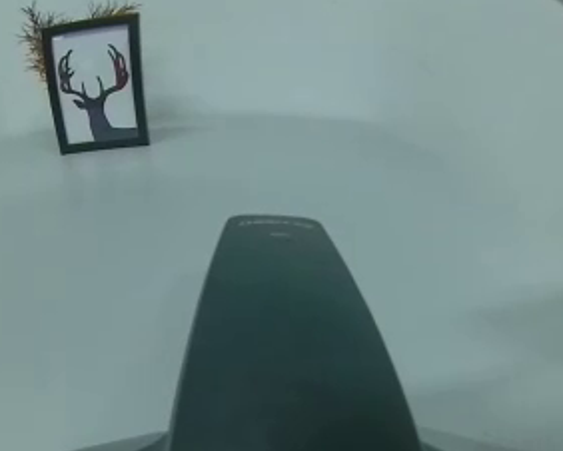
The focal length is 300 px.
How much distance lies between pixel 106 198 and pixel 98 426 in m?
0.246

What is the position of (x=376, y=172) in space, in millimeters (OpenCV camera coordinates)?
(130, -76, 413)

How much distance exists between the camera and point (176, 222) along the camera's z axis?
0.251 m

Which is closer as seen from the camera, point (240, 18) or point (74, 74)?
point (74, 74)

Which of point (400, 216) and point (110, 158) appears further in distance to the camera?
point (110, 158)

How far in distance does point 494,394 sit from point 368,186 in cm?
27.4

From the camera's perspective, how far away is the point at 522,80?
30.90 inches

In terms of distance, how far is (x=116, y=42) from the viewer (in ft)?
1.299

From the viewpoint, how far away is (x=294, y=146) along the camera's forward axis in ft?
1.609

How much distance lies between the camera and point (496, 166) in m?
0.915

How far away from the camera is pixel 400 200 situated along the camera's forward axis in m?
0.330

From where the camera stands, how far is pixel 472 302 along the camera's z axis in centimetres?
18.4

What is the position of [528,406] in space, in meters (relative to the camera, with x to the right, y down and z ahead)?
(0.131, 0.087, 0.111)

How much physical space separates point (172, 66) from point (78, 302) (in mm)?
657

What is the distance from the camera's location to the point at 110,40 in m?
0.392

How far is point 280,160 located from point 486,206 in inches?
11.08

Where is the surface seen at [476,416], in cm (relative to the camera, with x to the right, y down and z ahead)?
(9.4, 8.6, 10.8)

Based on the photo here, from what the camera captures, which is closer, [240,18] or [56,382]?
[56,382]

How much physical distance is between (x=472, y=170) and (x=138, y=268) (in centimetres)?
103.6

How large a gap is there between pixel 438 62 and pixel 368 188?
2.112ft

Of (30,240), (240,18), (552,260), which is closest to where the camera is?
(30,240)

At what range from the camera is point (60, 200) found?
28.6 cm

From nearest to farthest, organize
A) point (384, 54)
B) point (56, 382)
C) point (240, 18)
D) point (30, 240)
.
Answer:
point (56, 382)
point (30, 240)
point (240, 18)
point (384, 54)
